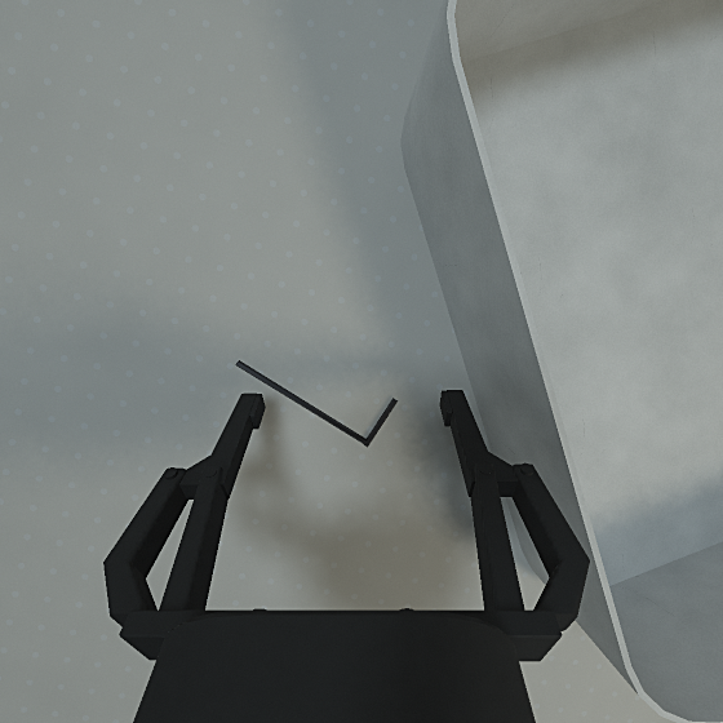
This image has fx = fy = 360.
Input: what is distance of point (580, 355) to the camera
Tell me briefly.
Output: 20 cm from the camera.
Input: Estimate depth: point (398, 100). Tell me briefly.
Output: Estimated at 18 cm.
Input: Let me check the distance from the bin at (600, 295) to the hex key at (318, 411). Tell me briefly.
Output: Approximately 17 cm.
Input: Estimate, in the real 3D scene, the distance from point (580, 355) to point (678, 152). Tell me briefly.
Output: Close to 12 cm.
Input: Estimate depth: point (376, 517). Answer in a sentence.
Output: It's about 20 cm away.
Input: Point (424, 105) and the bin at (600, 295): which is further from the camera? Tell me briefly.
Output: The bin at (600, 295), by depth.
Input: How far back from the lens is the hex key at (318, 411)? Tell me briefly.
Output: Somewhere near 19 cm.
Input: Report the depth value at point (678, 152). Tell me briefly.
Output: Depth: 20 cm.
